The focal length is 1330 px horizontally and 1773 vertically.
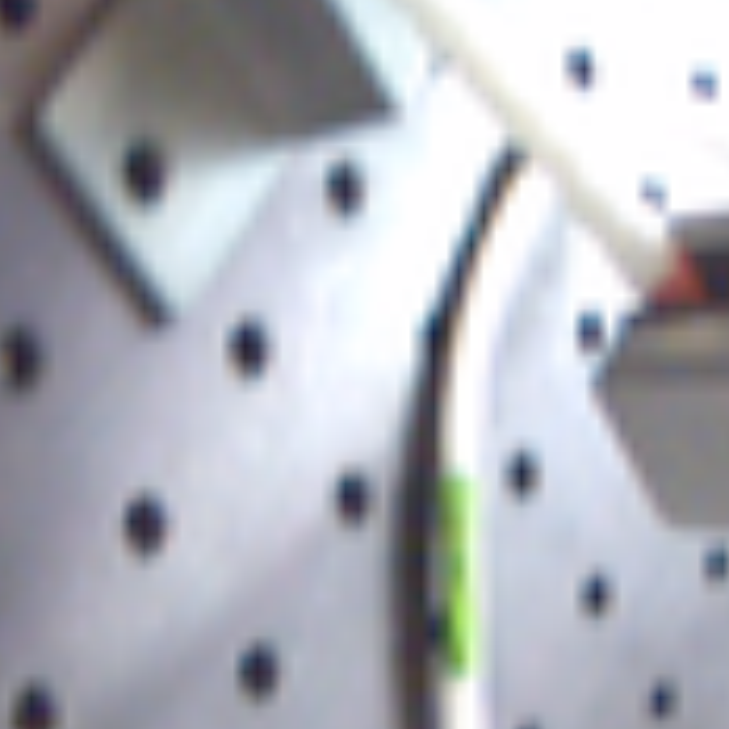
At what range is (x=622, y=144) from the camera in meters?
0.231

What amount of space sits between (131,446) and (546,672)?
0.083 meters

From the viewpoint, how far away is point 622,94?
231 millimetres

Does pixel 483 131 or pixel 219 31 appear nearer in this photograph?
pixel 219 31

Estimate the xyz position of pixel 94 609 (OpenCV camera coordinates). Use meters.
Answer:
(-0.036, 0.024, 0.171)

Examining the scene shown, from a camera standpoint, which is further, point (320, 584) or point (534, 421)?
point (534, 421)

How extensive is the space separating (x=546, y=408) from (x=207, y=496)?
0.065m

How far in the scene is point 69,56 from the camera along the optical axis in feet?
0.552

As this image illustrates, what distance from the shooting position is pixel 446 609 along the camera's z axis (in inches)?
7.89

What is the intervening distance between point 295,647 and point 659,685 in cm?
8.4

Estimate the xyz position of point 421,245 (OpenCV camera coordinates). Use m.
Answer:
(0.009, -0.014, 0.204)

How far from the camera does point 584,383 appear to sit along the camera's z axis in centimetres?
22.5

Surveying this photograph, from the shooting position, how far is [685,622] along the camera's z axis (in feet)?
0.793

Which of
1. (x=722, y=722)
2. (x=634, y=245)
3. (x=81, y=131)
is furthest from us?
(x=722, y=722)

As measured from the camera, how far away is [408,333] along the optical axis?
202 mm

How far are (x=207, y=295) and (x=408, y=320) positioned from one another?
35 millimetres

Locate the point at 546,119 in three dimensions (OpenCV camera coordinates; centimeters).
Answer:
(1.8, -1.9, 13.2)

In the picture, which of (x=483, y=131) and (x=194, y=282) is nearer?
(x=194, y=282)

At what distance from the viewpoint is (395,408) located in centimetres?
20.1

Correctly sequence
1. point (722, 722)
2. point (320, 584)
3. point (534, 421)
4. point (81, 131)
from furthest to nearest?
point (722, 722) → point (534, 421) → point (320, 584) → point (81, 131)

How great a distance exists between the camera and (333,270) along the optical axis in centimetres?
19.4

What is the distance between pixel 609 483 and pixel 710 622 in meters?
0.036

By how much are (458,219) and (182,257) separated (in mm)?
52
